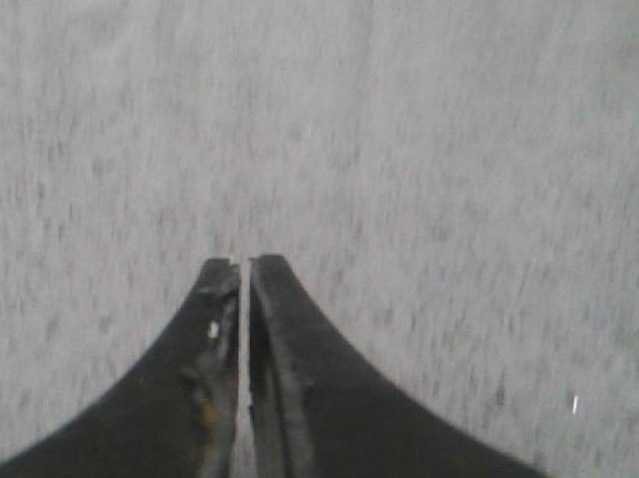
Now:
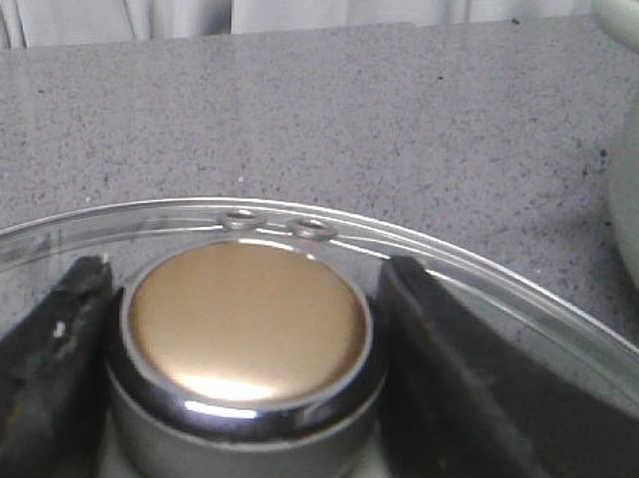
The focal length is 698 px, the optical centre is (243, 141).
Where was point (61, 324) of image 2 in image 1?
on the gripper
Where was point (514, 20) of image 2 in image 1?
out of view
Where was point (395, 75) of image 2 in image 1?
out of view
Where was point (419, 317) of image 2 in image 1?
on the gripper
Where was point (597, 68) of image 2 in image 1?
out of view
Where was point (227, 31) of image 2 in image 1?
out of view
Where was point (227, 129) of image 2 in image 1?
out of view
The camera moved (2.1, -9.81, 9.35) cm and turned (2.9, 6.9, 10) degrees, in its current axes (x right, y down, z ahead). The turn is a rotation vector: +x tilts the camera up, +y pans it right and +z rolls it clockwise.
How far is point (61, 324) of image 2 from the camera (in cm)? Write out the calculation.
In image 1: it moves with the camera, so can't triangulate
Depth by eye ≈ 8.8 cm
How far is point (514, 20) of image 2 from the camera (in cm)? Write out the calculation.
In image 1: out of view, so can't triangulate
Depth by eye ≈ 54.7 cm
